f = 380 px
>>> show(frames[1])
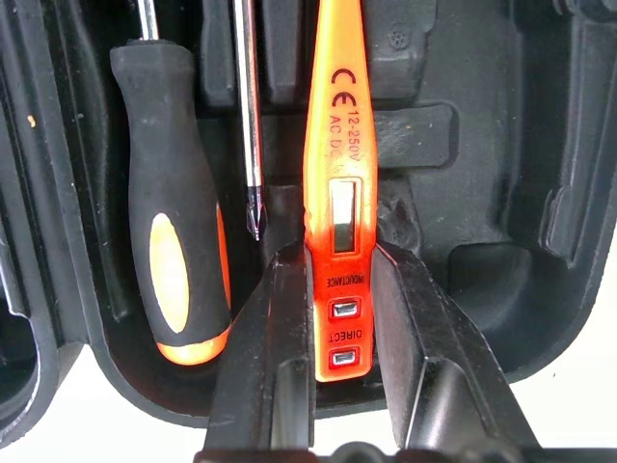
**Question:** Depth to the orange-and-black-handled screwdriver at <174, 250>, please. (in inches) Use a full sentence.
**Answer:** From the viewpoint of this photo, the orange-and-black-handled screwdriver at <174, 250> is 4 inches away.

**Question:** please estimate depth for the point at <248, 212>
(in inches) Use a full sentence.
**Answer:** The photo places the point at <248, 212> at a depth of 4 inches.

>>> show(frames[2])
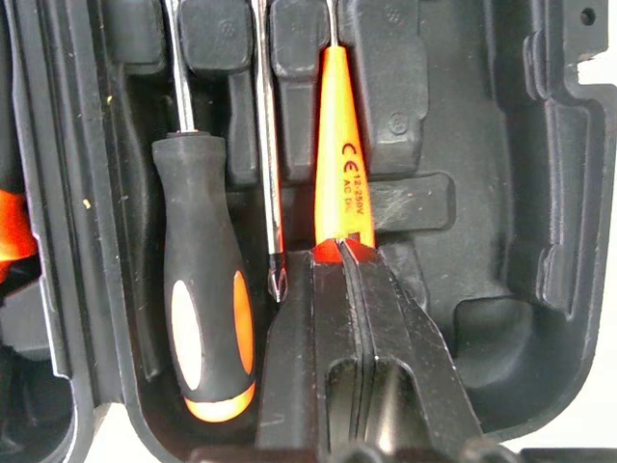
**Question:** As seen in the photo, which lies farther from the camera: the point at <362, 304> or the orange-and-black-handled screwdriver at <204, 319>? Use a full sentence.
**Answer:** Of the point at <362, 304> and the orange-and-black-handled screwdriver at <204, 319>, the more remote from the camera is the orange-and-black-handled screwdriver at <204, 319>.

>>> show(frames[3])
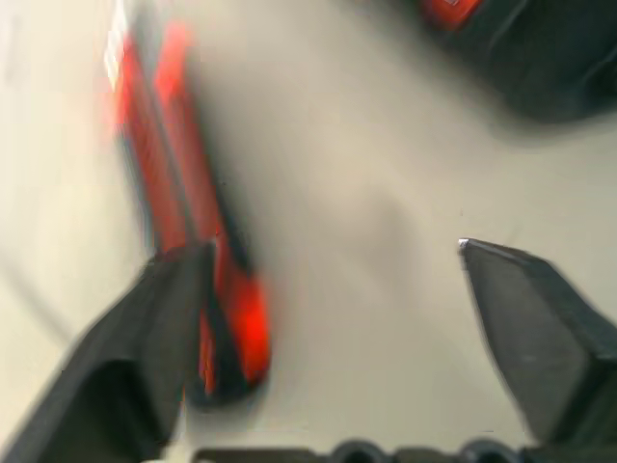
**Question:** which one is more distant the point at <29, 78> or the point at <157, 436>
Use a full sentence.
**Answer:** When the point at <29, 78> and the point at <157, 436> are compared by camera distance, the farther is the point at <29, 78>.

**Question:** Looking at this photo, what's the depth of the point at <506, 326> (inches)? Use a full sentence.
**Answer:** The distance from the camera to the point at <506, 326> is 3 inches.

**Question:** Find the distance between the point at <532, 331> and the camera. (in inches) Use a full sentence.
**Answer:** The depth at the point at <532, 331> is 3 inches.

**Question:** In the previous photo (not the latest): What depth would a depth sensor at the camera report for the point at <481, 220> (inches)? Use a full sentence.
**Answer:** The range from the camera to the point at <481, 220> is 5 inches.

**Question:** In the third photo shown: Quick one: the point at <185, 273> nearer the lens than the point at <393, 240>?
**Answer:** Yes

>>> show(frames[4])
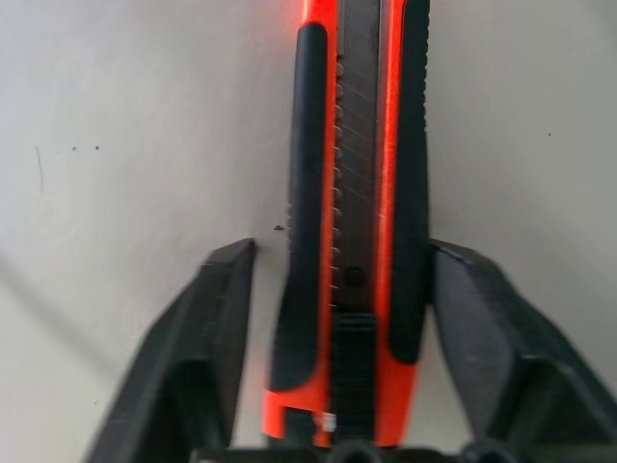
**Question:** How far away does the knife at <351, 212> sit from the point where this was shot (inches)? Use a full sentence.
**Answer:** Looking through the camera, the knife at <351, 212> is about 4 inches away.

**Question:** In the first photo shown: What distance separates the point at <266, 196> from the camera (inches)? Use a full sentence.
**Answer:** From where the picture was taken, the point at <266, 196> is about 4 inches away.

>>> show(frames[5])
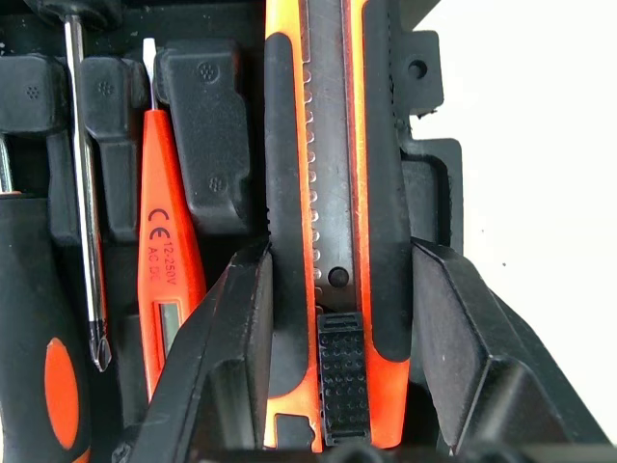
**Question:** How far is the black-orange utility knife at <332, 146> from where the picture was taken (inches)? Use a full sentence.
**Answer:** The range from the camera to the black-orange utility knife at <332, 146> is 4 inches.

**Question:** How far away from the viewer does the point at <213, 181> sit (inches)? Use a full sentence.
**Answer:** Seen from the camera, the point at <213, 181> lies at a depth of 4 inches.

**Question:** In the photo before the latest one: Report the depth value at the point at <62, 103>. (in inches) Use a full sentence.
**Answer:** From the lens, the point at <62, 103> is about 4 inches away.

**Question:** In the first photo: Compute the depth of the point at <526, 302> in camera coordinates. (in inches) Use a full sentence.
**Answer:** The distance between the camera and the point at <526, 302> comes out to 5 inches.

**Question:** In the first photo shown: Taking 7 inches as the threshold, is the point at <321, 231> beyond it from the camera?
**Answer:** No

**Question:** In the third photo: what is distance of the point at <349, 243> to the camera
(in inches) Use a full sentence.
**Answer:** Seen from the camera, the point at <349, 243> lies at a depth of 5 inches.

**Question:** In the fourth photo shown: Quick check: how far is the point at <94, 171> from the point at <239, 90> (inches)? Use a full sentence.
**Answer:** Going straight from the point at <94, 171> to the point at <239, 90> covers 2 inches.

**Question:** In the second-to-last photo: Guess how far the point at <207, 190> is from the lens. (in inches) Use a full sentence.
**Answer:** From the lens, the point at <207, 190> is about 4 inches away.

